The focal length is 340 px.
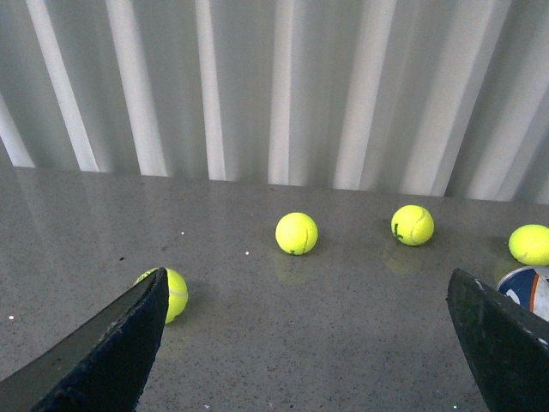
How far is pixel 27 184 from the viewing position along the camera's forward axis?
728 millimetres

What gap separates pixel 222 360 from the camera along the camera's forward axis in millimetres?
388

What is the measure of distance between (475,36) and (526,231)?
342 millimetres

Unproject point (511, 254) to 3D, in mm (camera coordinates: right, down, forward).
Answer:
(413, 75, 589)

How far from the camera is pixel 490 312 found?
0.082 metres

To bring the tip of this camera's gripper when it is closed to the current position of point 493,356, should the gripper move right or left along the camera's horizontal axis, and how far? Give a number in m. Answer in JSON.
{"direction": "right", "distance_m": 0.044}

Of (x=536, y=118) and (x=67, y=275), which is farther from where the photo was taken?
(x=536, y=118)

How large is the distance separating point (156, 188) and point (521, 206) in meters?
0.796

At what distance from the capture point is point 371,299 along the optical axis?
0.483 metres

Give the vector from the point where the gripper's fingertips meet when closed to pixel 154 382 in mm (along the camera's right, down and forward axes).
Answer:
(-136, 161, 260)

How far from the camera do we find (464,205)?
73.3 cm

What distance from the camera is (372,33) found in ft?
1.958

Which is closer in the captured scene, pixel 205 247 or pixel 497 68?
pixel 205 247

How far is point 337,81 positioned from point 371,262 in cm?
34.8

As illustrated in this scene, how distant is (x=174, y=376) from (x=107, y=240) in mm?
292

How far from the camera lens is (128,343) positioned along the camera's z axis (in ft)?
0.254

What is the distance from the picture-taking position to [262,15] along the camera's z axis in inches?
23.48

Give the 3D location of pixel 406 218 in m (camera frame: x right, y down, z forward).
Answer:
(0.223, 0.012, 0.577)

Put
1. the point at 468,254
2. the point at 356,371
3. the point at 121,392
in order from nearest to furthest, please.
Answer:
the point at 121,392, the point at 356,371, the point at 468,254

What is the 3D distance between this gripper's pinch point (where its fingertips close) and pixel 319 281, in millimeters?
421

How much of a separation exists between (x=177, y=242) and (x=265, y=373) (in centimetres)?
27.9

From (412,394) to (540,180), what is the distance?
0.616 meters

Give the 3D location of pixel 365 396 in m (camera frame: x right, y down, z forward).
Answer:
(0.097, 0.196, 0.359)

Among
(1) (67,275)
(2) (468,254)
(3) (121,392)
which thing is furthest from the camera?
(2) (468,254)

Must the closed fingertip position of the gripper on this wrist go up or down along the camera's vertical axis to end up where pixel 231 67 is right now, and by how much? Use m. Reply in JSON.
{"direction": "up", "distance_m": 0.292}

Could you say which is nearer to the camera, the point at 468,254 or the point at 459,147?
the point at 468,254

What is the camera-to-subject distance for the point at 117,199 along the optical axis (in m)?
0.689
